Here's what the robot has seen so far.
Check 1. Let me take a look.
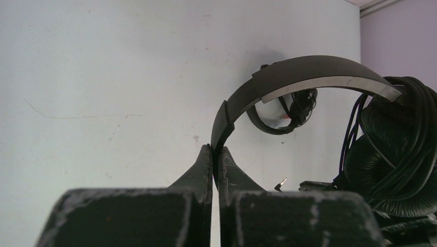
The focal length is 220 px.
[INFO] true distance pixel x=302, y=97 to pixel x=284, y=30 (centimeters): 18.6
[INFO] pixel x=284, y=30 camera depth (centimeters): 57.6
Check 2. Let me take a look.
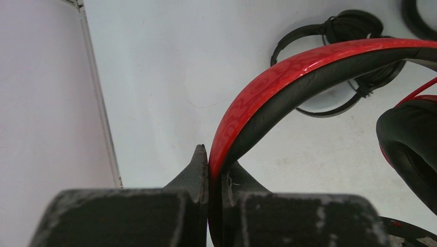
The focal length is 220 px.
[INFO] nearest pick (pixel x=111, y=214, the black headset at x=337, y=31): pixel x=111, y=214
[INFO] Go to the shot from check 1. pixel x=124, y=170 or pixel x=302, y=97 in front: pixel x=124, y=170
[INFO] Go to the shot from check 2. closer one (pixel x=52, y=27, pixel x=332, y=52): pixel x=332, y=52
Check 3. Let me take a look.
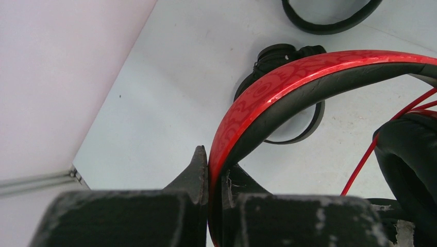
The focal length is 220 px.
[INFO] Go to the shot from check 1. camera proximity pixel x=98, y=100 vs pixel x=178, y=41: pixel x=98, y=100
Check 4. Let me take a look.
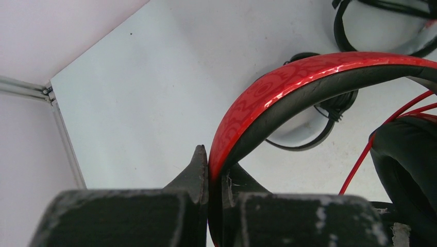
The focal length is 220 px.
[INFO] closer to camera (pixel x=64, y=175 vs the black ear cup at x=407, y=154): black ear cup at x=407, y=154
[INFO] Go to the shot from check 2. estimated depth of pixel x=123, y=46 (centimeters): 52.5
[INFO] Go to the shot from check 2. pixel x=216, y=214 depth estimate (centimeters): 9.9
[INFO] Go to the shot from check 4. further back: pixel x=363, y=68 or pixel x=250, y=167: pixel x=250, y=167
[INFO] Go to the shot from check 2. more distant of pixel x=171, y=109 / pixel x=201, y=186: pixel x=171, y=109
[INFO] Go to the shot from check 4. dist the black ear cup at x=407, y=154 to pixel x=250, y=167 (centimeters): 31.3
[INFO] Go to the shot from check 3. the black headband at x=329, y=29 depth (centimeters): 35.3
